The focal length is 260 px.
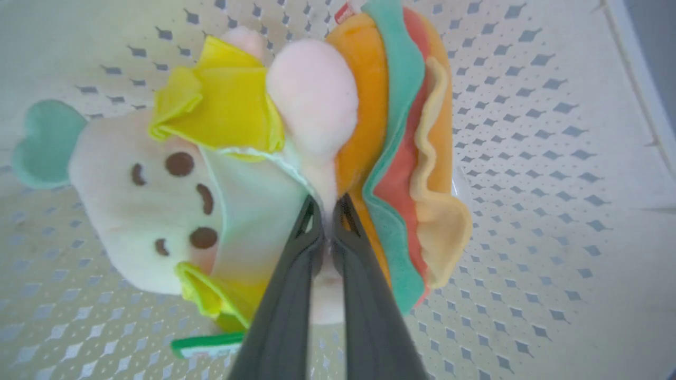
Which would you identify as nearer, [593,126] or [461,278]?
[593,126]

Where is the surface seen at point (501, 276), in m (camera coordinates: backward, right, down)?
(-0.167, 0.111, 0.061)

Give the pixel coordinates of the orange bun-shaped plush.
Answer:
[401, 158]

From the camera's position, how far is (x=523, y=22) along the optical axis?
0.107 meters

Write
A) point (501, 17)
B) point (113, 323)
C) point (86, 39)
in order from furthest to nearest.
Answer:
point (113, 323) → point (501, 17) → point (86, 39)

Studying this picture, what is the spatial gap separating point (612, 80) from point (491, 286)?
0.132 metres

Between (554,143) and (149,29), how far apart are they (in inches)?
7.52

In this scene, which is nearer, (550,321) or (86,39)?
(86,39)

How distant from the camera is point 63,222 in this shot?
143 mm

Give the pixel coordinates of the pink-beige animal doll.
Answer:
[158, 200]

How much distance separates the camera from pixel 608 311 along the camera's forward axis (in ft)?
0.367

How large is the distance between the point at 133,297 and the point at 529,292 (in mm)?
253

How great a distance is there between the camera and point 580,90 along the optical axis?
0.105 meters

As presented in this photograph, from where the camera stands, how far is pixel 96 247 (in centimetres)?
16.2

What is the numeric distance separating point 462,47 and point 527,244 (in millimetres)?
126

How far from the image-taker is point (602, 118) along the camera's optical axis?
0.103 meters

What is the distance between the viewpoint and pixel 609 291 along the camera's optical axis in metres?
0.114

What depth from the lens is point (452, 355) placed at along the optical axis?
150 mm

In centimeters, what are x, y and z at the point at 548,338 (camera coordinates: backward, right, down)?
(-12.6, 11.0, 7.9)
